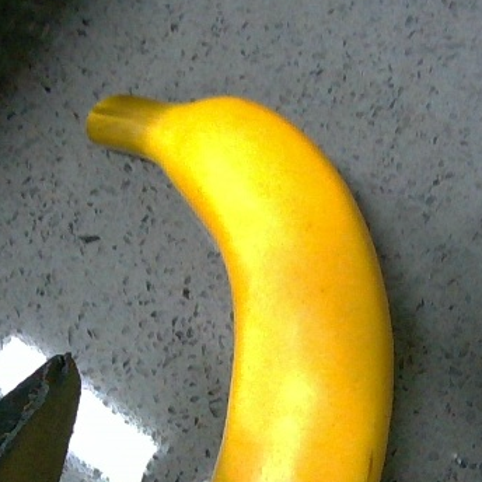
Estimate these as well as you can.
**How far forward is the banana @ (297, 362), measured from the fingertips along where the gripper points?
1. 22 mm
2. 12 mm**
2

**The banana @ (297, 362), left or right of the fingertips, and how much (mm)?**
4 mm right

